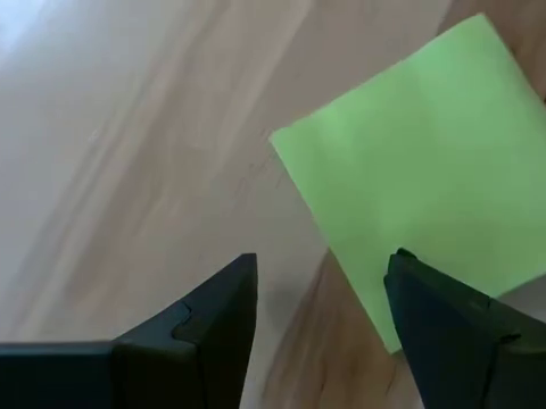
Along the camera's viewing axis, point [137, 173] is 4.7 inches out.
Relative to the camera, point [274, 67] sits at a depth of 4.7 inches.
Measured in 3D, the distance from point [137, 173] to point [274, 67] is 2.2 inches.
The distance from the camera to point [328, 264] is 4.2 inches.
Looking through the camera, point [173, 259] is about 4.4 inches away.
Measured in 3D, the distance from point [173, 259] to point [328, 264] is 1.8 inches.
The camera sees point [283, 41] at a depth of 4.7 inches.
